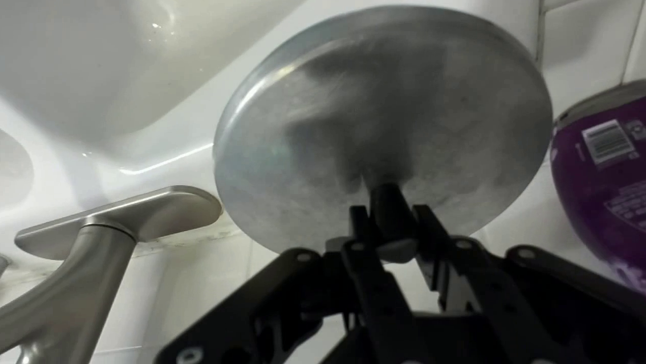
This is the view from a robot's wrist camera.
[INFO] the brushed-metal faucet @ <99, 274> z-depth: 339 mm
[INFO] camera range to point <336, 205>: 184 mm
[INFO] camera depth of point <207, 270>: 395 mm
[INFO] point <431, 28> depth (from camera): 128 mm
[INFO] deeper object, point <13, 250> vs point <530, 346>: point <13, 250>
